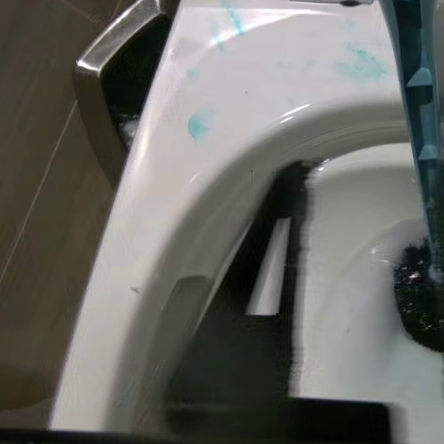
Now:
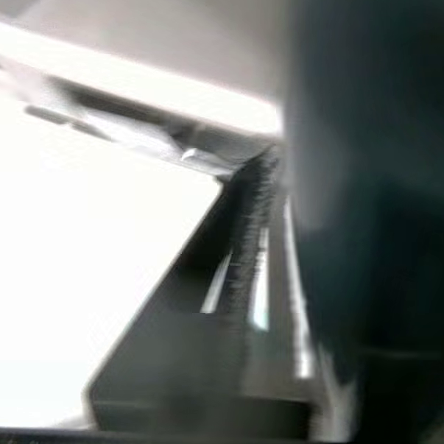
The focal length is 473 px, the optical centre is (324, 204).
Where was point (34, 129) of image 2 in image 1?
[243, 2]
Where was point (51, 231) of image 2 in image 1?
[263, 51]
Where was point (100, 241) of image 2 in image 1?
[290, 49]
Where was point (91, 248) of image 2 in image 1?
[286, 54]
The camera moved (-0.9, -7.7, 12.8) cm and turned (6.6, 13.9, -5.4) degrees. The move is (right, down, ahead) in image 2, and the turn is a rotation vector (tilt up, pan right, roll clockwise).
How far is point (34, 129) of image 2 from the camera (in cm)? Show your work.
Same point in image 1: (243, 2)
Lens distortion: small
Corrected for the turn = (243, 2) rotated by (-6.6, -13.9, 5.4) degrees = (142, 40)
Parallax in x = 142 − 34 = 108 px
Pixels from centre = 142 − 324 = -182 px
Depth = (focal length × move right − pixels from centre × move ahead) / parallax = (473 × (-0.9) − (-182) × 12.8) / 108 = (-425.7 − (-2329.6)) / 108 = 1903.9 / 108 = 17.6 cm
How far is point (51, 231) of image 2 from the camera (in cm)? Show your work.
Same point in image 1: (263, 51)
Lens distortion: small
Corrected for the turn = (263, 51) rotated by (-6.6, -13.9, 5.4) degrees = (157, 92)
Parallax in y = 92 − 231 = -139 px
Pixels from centre = 92 − 204 = -112 px
Depth = (focal length × move down − pixels from centre × move ahead) / parallax = (473 × (-7.7) − (-112) × 12.8) / (-139) = (-3642.1 − (-1433.6)) / (-139) = -2208.5 / (-139) = 15.9 cm
